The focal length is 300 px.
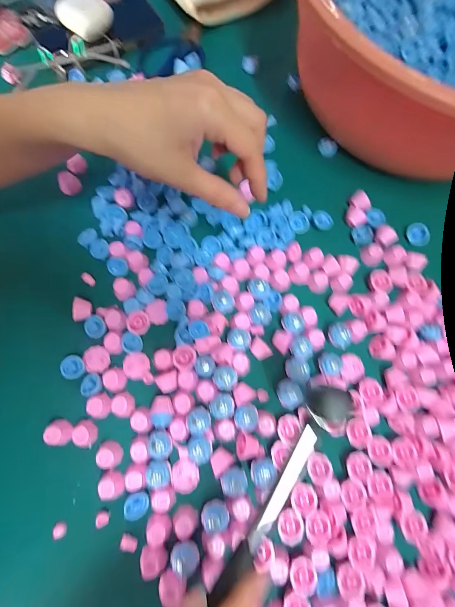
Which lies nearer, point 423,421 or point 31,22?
point 423,421

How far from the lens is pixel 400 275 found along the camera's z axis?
297mm

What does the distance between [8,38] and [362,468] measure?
595 mm

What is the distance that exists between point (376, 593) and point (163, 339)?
0.863ft

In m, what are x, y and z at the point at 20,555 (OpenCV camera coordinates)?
(-0.162, 0.197, 0.233)

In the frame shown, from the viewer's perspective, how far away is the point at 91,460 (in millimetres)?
252

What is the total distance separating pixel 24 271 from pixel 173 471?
9.66 inches

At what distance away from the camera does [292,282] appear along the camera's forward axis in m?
0.305

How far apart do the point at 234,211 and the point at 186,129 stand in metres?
0.062

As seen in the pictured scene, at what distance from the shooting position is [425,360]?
0.278 metres

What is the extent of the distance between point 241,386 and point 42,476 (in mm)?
185

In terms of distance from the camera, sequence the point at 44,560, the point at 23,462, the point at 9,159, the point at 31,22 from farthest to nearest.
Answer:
1. the point at 31,22
2. the point at 23,462
3. the point at 44,560
4. the point at 9,159

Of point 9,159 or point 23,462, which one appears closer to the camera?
point 9,159

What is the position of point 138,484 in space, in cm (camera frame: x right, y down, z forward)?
(-7.2, 14.7, 24.2)

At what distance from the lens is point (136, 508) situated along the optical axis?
23.8 centimetres

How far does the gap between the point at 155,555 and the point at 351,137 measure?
424 millimetres

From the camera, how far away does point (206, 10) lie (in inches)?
14.30

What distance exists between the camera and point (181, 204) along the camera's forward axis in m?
0.308

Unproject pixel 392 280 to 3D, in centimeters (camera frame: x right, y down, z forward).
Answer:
(16.6, -2.3, 29.9)

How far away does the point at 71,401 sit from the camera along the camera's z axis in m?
0.267

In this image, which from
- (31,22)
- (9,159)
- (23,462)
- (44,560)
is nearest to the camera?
(9,159)

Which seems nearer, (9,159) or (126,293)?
(9,159)

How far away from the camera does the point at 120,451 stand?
0.256 m
